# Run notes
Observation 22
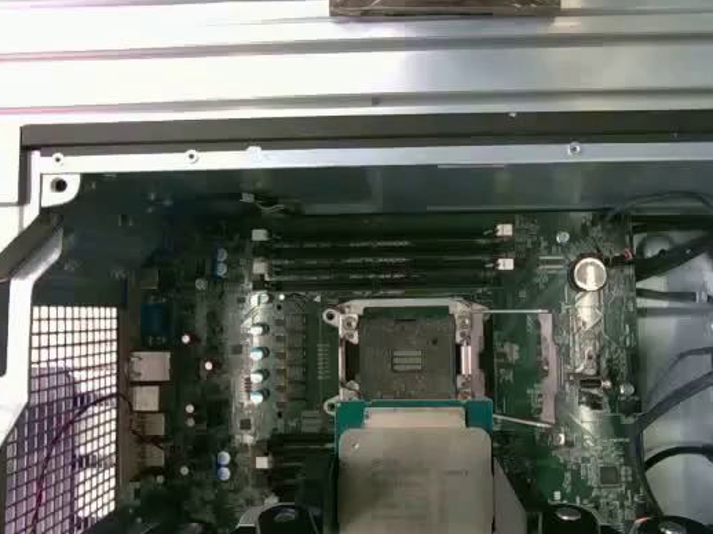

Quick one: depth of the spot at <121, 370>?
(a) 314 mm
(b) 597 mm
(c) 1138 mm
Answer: a
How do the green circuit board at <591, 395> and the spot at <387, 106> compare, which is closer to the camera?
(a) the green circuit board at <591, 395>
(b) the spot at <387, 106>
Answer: a
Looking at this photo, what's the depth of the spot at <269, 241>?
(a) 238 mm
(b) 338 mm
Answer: b
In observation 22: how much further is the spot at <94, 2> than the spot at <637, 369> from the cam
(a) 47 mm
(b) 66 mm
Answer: b
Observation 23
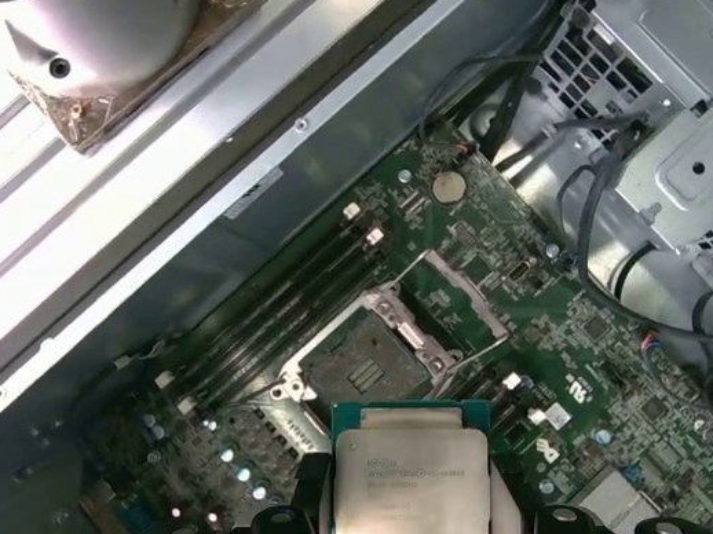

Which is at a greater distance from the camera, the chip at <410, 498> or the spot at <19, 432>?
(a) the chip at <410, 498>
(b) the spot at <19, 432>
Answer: b
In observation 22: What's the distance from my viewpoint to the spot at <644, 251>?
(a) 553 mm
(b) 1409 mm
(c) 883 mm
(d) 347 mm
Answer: d
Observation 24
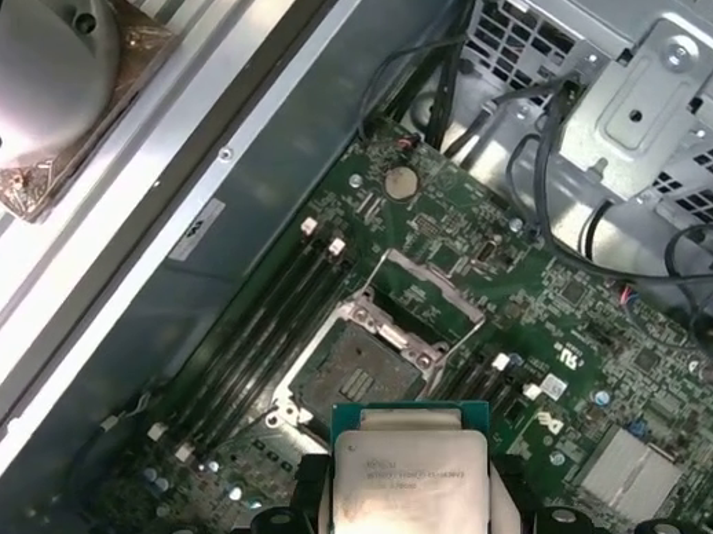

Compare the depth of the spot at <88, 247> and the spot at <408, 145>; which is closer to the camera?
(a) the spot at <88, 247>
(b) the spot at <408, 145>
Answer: b
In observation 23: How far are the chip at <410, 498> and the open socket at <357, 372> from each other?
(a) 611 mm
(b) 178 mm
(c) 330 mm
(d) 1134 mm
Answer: b
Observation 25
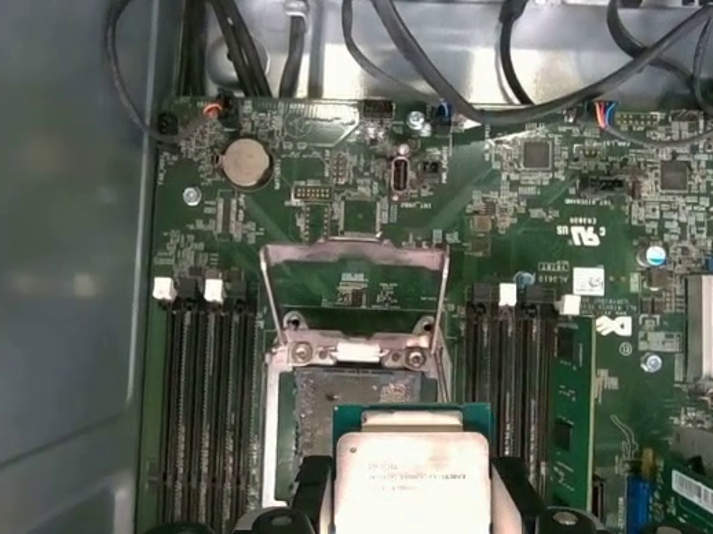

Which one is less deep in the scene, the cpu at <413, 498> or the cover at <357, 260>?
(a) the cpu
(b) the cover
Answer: a
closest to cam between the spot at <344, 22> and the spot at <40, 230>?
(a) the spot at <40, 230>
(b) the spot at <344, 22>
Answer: a
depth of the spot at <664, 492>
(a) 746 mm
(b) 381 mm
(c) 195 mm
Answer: c
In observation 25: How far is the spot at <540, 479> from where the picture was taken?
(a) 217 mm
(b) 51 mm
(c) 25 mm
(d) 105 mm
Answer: a
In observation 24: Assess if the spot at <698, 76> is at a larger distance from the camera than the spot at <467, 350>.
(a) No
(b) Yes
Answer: a
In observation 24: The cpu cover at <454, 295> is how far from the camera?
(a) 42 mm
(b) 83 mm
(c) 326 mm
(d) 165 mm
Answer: c
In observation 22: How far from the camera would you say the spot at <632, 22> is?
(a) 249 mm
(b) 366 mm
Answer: b
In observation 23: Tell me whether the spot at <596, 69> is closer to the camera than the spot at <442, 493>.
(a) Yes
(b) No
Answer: b
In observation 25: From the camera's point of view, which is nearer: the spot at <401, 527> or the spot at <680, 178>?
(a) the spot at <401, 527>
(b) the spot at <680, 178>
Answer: a
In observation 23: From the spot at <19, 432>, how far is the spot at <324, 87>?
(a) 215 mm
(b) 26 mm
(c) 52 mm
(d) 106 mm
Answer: a
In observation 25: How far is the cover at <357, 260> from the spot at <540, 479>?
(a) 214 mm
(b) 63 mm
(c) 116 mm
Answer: c
